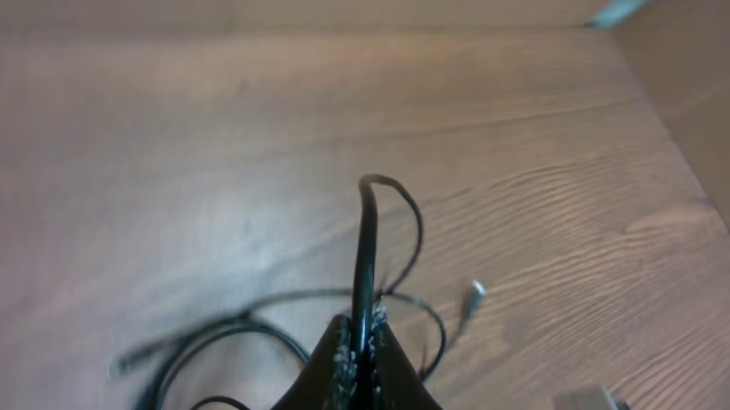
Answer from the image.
In this photo, of the surface at x=666, y=202 and the surface at x=307, y=55, the more distant one is the surface at x=666, y=202.
The real-world distance between the surface at x=518, y=296 and the surface at x=658, y=334 is approximately 237 millimeters.
Between the surface at x=618, y=229 and the surface at x=666, y=202, the distance is 148 millimeters.
The surface at x=394, y=342 appears at a camera distance of 77 millimeters.
The surface at x=518, y=296 is at a depth of 445 millimeters.
The surface at x=618, y=229 appears at a camera distance of 549 millimeters.
